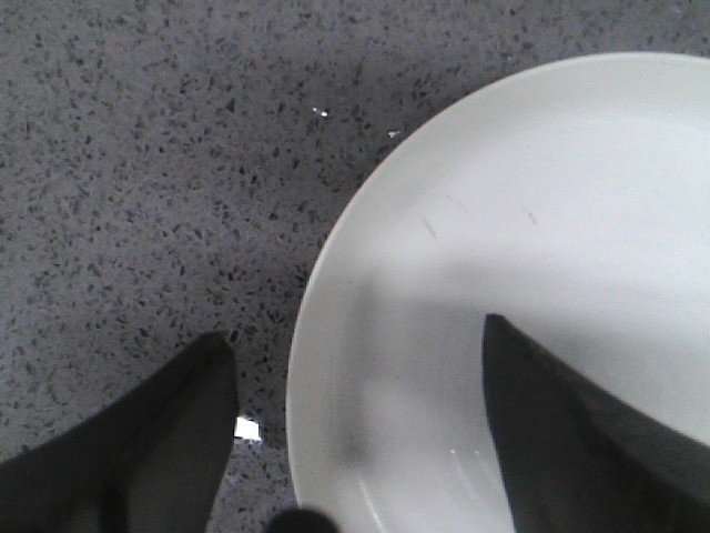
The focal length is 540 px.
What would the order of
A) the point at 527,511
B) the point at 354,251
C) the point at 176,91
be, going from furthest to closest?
1. the point at 176,91
2. the point at 354,251
3. the point at 527,511

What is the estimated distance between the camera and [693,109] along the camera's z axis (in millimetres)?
151

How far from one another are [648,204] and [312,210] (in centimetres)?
9.9

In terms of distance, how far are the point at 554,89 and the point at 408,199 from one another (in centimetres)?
5.0

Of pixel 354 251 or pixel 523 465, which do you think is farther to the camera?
pixel 354 251

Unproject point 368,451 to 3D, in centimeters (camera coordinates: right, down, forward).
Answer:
(0.4, 6.1, 15.8)

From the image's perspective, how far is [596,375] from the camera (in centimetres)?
15.7

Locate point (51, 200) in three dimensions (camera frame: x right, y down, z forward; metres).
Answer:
(-0.095, -0.013, 0.171)

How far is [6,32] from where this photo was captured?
17.8 cm

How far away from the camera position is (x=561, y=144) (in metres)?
0.16

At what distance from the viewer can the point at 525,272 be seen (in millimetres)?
160

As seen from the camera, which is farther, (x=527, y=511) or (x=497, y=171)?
(x=497, y=171)

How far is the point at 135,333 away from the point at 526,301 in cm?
11.7

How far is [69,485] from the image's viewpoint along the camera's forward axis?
6.4 centimetres

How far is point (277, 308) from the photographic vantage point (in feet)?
0.54

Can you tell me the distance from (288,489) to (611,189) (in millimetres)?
128

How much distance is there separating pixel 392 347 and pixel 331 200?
0.05m

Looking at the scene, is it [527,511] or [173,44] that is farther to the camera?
[173,44]

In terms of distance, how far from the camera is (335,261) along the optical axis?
0.493ft

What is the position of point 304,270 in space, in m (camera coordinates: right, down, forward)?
(-0.016, 0.009, 0.164)

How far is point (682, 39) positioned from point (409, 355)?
0.415 feet

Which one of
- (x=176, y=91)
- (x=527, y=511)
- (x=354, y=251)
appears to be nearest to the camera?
(x=527, y=511)

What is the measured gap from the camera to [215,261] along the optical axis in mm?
166
